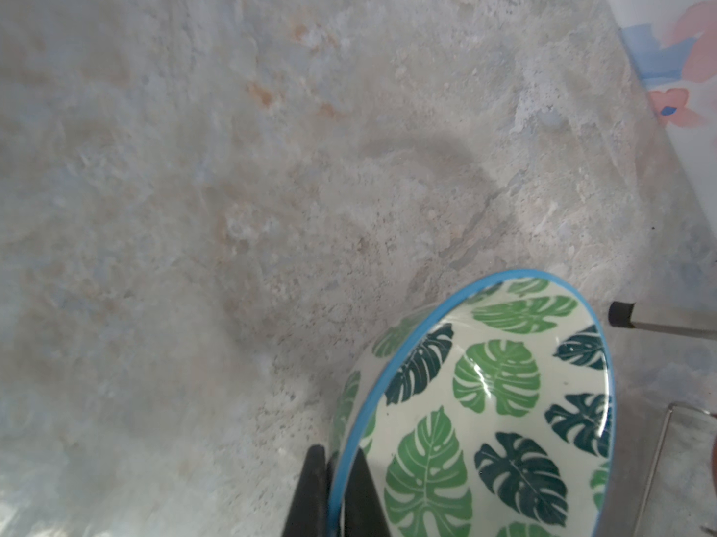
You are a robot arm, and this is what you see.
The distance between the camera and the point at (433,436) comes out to 142 millimeters.
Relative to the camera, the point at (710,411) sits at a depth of 308 millimeters.
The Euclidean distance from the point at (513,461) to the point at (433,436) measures 34 millimeters.
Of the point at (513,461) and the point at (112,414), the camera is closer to the point at (112,414).
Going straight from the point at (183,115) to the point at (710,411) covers 454 millimeters.
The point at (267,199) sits 120 millimeters from the camera.
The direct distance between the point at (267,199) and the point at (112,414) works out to 82 millimeters.
